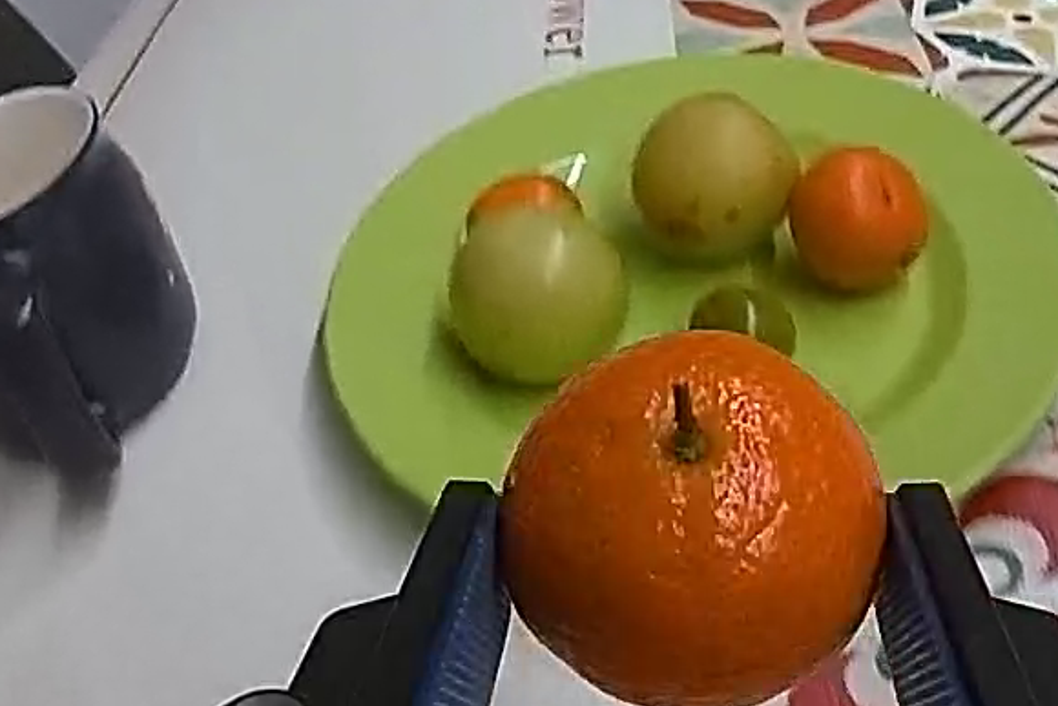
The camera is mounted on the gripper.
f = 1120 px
**If the orange fruit at x=688, y=506 swapped spots with whatever lies at the centre of the frame, would the orange fruit at x=688, y=506 head right or left?**
Left.

**If the lens is focused on the dark blue mug, should I tell the photographer to turn the focus farther or nearer to sharpen the orange fruit at x=688, y=506?**
Nearer.

**Under the rule 'ignore the orange fruit at x=688, y=506 unless it is the farther of it and the dark blue mug from the lens', is the orange fruit at x=688, y=506 ignored?**
Yes.

**If the picture were reflected across its vertical centre line, is the orange fruit at x=688, y=506 then to the left or right of the dark blue mug?**
Left.

**Shooting from very close at one fixed distance, which of the dark blue mug or the orange fruit at x=688, y=506 would need more photos stitched together to cover all of it?**
The dark blue mug.

**If a robot planned a grasp for the orange fruit at x=688, y=506 assuming it was the size of the dark blue mug, would it overestimate or underestimate the object's width?**
Overestimate.

